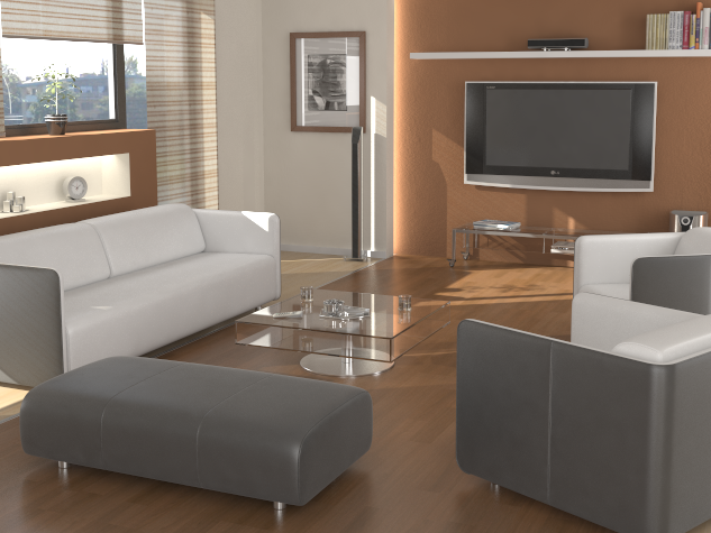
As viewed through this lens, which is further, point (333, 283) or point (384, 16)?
point (384, 16)

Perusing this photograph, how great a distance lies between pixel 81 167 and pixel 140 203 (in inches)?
20.2

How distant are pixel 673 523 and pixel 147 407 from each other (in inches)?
76.4

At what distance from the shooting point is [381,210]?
346 inches

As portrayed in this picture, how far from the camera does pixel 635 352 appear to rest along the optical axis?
3.32m

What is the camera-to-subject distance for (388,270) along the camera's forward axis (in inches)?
325

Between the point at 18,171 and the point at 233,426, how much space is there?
3584 millimetres

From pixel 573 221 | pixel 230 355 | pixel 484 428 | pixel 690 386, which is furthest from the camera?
pixel 573 221

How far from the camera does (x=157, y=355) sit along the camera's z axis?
5.77 m

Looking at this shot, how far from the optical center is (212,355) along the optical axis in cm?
578

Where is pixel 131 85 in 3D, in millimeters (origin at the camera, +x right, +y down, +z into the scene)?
(-1738, -1407, 7713)

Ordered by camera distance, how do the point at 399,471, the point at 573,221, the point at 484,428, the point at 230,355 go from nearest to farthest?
the point at 484,428, the point at 399,471, the point at 230,355, the point at 573,221

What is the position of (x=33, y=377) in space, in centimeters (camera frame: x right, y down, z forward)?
(-160, 55, 503)

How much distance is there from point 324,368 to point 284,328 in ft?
1.18

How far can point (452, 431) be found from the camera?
452cm

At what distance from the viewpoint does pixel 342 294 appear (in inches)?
235

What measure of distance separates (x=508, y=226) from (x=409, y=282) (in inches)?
40.6

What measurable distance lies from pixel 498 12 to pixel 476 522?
5.64 m

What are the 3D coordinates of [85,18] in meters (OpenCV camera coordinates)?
(-1.84, -1.70, 6.77)

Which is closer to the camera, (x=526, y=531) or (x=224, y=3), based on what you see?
(x=526, y=531)

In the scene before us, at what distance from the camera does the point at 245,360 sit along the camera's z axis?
18.6ft

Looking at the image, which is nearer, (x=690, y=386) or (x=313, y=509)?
(x=690, y=386)

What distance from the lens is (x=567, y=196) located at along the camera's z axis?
832 cm
